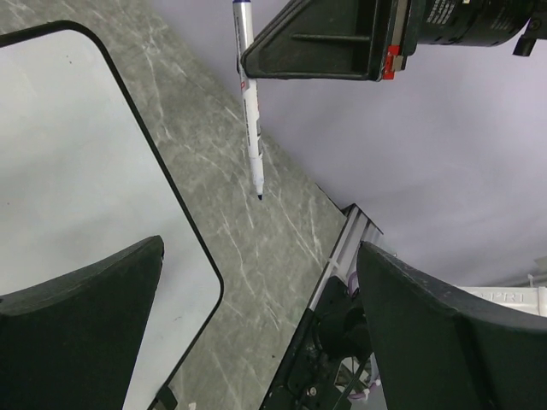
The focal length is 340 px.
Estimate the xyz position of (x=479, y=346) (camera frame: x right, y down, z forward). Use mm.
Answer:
(38, 25, 60)

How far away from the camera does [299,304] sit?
49.4 cm

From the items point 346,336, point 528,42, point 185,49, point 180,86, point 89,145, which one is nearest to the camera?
point 528,42

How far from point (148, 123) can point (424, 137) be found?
1.423 feet

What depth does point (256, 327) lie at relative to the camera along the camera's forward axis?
0.43 meters

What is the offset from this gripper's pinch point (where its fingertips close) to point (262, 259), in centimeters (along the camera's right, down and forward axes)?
(-0.8, 5.8, 34.0)

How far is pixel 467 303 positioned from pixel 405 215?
2.015ft

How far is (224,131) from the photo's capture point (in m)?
0.56

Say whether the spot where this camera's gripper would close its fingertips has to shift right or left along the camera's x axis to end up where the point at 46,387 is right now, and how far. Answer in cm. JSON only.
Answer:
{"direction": "left", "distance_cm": 4.6}

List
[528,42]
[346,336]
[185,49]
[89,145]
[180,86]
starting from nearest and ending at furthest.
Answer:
[528,42]
[89,145]
[346,336]
[180,86]
[185,49]

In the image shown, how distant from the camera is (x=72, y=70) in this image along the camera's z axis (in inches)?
8.94

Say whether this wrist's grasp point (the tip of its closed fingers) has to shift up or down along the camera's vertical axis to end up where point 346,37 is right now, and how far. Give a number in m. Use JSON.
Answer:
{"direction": "up", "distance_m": 0.121}

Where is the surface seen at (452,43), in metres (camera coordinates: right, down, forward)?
(0.125, -0.113, 0.229)

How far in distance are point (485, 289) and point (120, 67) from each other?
1.789ft

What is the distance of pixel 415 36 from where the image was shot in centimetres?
19.7

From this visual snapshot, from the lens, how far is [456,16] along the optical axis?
8.23 inches

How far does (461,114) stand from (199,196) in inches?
16.26

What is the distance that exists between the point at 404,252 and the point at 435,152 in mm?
242

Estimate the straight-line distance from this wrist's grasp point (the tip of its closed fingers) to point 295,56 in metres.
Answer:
0.12

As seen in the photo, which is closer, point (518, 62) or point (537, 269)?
point (518, 62)

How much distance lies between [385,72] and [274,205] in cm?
36.3

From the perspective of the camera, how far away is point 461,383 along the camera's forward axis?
0.219ft

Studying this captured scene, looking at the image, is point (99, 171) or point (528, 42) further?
point (99, 171)

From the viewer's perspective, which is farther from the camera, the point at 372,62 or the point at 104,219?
the point at 104,219

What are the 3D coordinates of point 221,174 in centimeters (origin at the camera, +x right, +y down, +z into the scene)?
(-7.7, -5.0, 51.3)

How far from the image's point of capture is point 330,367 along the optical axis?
18.17 inches

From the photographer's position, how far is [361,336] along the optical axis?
39.0cm
